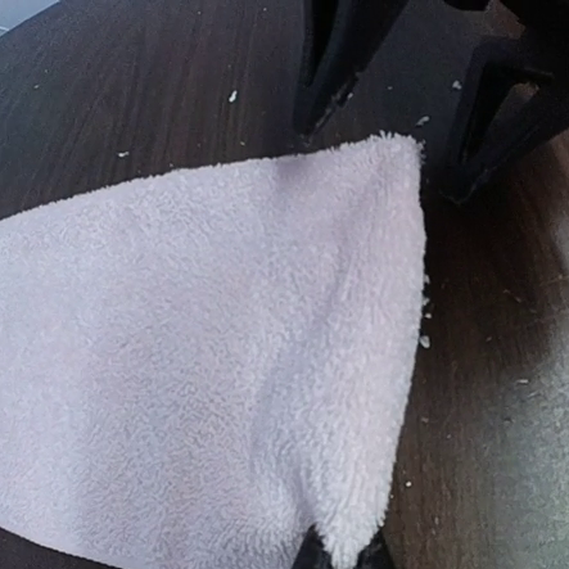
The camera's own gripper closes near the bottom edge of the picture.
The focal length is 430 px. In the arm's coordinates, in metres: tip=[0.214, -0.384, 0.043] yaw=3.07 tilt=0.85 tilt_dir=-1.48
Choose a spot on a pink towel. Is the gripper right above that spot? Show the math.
Pink towel: pixel (167, 360)
Going straight down, the gripper lands at: (363, 534)
Gap right in the image ≈ -0.067 m
Gap up in the image ≈ 0.055 m
Image right, in the arm's axes = (cos(yaw), sin(yaw)) = (cos(3.07), sin(3.07)) = (-0.997, 0.072)
Image up, in the arm's axes = (-sin(yaw), cos(yaw)) = (-0.072, -0.997)
Move = gap right × image right + gap up × image up = -0.067 × (-0.997, 0.072) + 0.055 × (-0.072, -0.997) = (0.063, -0.060) m
Goal = tip + move = (0.214, -0.384) + (0.063, -0.060) = (0.277, -0.444) m
Distance to move = √(0.063² + (-0.060)²) = 0.087 m
Lined up (within 0.02 m)? 0.087 ≥ 0.02, so no
